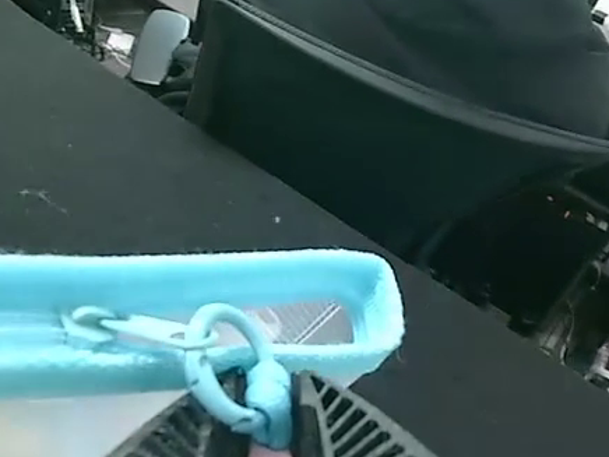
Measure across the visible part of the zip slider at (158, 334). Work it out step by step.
Actual size ≈ 3.1 cm
Opposite edges: (61, 319), (215, 344)
Size in pixels = sqrt((215 - 61)^2 + (344 - 319)^2) = 156 px
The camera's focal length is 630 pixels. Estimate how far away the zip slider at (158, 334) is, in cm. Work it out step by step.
Distance = focal length * actual size / size in pixels = 630 * 3.1 / 156 = 12.5 cm
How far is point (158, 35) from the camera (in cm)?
91.5
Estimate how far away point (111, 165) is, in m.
0.491
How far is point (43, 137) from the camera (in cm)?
49.4
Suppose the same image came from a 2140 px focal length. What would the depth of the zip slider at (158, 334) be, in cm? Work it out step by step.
Distance = focal length * actual size / size in pixels = 2140 * 3.1 / 156 = 42.5 cm
